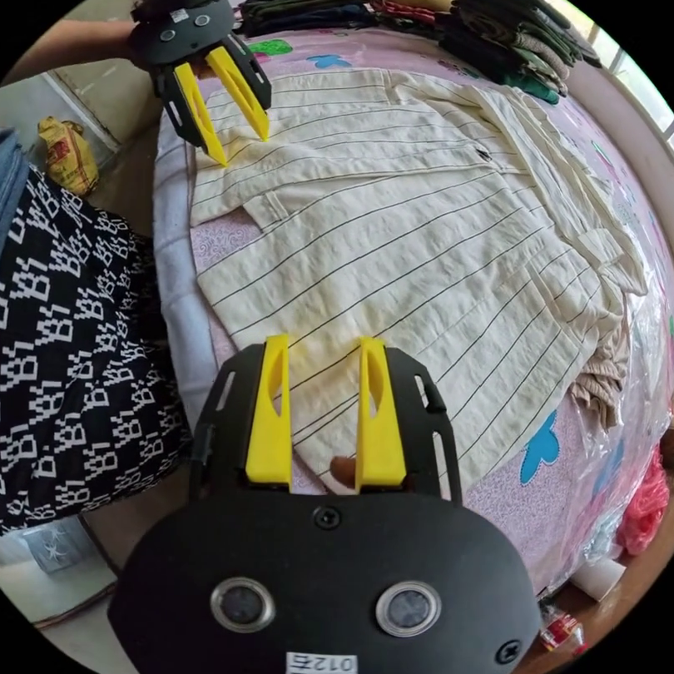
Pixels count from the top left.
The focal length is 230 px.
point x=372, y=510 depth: 4.6 centimetres
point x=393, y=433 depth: 7.2 centimetres
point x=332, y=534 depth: 4.1 centimetres
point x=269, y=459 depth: 6.2 centimetres
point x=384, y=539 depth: 4.1 centimetres
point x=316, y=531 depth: 4.2 centimetres
